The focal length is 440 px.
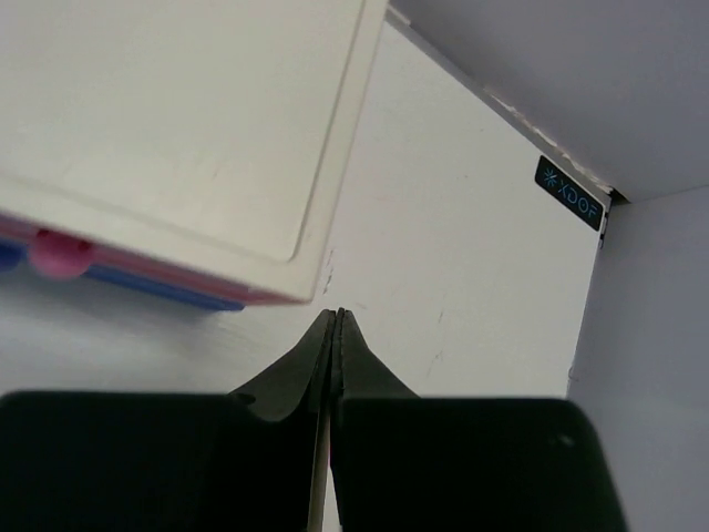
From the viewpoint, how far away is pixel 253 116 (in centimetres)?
14.0

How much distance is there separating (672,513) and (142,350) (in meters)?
0.427

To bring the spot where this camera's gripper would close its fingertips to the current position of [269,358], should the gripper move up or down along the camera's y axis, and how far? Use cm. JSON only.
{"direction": "down", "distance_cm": 4.2}

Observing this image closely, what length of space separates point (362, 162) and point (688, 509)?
381 mm

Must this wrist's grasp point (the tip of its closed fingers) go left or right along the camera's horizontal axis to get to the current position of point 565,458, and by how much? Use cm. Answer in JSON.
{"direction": "right", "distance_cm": 2.1}

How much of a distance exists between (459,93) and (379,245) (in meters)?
0.172

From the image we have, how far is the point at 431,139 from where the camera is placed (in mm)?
378

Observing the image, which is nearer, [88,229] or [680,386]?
[88,229]

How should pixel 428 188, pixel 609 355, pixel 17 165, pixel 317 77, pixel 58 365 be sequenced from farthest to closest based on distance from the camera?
pixel 609 355
pixel 428 188
pixel 58 365
pixel 317 77
pixel 17 165

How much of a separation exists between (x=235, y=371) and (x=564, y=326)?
32.6 cm

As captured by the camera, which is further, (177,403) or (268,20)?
(268,20)

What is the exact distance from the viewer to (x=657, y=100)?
38.3 centimetres

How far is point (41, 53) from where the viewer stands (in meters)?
0.115

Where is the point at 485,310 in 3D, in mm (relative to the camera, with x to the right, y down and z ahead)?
(117, 34, 388)

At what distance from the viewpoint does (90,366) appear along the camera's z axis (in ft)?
0.808

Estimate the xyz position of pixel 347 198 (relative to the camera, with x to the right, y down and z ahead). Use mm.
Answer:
(-6, -57, 335)

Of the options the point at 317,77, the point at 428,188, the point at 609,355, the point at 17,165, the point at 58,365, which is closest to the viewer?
the point at 17,165

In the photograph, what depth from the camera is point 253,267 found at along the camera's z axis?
0.135 m

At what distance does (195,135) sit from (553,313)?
0.393m

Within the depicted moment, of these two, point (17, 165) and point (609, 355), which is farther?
point (609, 355)

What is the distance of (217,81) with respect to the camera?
13.6cm

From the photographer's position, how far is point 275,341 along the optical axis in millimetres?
297

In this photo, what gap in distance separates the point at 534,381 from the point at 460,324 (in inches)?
4.08

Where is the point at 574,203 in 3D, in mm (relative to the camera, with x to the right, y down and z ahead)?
(235, -74, 462)

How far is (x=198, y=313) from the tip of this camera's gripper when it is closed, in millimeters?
158

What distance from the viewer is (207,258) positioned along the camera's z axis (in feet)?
0.423

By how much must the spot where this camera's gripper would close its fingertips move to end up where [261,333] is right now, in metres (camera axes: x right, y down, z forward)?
(-0.057, 0.024, 0.144)
